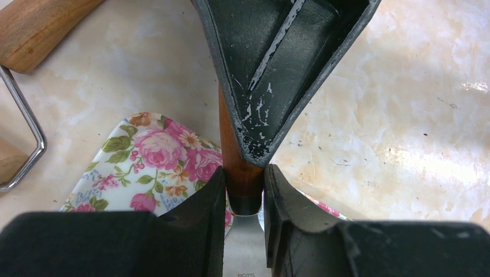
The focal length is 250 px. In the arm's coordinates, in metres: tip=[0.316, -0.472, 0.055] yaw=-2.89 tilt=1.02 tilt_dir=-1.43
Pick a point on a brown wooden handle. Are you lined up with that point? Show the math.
Brown wooden handle: at (234, 156)
Spot straight below the gripper: (249, 170)
Error right in the picture ≈ -0.011 m
Error up in the picture ≈ 0.007 m
Picture right, in the arm's axes = (cos(yaw), sin(yaw)) = (cos(-2.89), sin(-2.89)) = (-0.969, -0.249)
Picture up, in the arm's axes = (-sin(yaw), cos(yaw)) = (0.249, -0.969)
Move = error right × picture right + error up × picture up = -0.011 × (-0.969, -0.249) + 0.007 × (0.249, -0.969) = (0.012, -0.004) m
New position = tip + move = (0.316, -0.472) + (0.012, -0.004) = (0.328, -0.476) m
Length of the move = √(0.012² + (-0.004)²) = 0.013 m
Lined up (within 0.02 m)? 0.013 < 0.02, so yes
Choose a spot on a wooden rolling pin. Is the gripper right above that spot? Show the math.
Wooden rolling pin: at (40, 23)
Spot straight below the gripper: (249, 170)
Error right in the picture ≈ -0.121 m
Error up in the picture ≈ 0.084 m
Picture right, in the arm's axes = (cos(yaw), sin(yaw)) = (cos(-2.89), sin(-2.89)) = (-0.969, -0.249)
Picture up, in the arm's axes = (-sin(yaw), cos(yaw)) = (0.249, -0.969)
Move = error right × picture right + error up × picture up = -0.121 × (-0.969, -0.249) + 0.084 × (0.249, -0.969) = (0.138, -0.051) m
New position = tip + move = (0.316, -0.472) + (0.138, -0.051) = (0.454, -0.523) m
Length of the move = √(0.138² + (-0.051)²) = 0.147 m
Lined up (within 0.02 m)? 0.147 ≥ 0.02, so no
